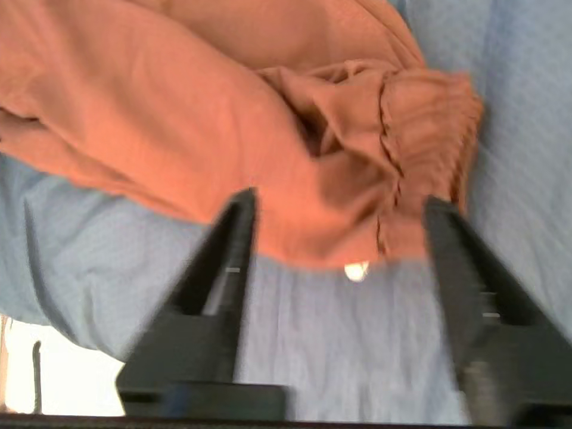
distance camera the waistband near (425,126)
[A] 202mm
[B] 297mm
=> [A] 202mm
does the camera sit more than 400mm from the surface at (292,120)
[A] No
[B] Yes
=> [A] No
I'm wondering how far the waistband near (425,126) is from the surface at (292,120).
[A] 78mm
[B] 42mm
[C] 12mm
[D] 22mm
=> [A] 78mm
